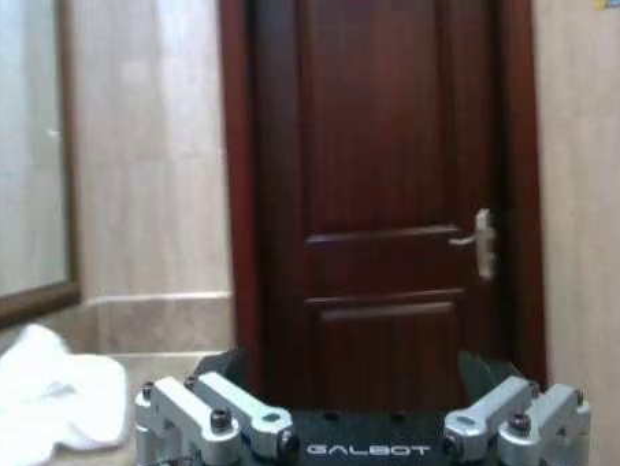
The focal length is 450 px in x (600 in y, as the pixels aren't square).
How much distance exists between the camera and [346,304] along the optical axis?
1.302 m

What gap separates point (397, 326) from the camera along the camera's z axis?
128.7 cm

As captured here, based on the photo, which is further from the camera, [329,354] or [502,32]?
[329,354]

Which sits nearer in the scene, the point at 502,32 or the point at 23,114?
the point at 502,32

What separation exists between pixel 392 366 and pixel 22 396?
88.9cm

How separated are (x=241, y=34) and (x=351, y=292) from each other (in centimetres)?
61.6

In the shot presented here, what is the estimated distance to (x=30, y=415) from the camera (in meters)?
0.768

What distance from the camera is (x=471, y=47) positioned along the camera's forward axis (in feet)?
4.021

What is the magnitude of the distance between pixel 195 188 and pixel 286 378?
0.489 meters

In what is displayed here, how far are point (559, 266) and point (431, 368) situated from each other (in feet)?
1.314

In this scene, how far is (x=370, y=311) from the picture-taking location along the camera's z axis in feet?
4.249

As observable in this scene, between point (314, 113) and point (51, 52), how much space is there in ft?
2.435

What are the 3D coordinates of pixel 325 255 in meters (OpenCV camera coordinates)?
(0.045, 0.049, 1.304)

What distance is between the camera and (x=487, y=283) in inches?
48.99

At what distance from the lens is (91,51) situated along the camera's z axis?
1.270 metres

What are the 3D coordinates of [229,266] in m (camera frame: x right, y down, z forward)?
(-0.216, 0.067, 1.222)

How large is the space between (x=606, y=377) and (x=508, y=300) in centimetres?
27.6

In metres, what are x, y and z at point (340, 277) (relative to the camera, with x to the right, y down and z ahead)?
(0.089, 0.096, 1.301)

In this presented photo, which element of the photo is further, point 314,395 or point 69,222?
point 314,395

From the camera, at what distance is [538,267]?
111.4 cm

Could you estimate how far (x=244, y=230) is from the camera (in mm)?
1208
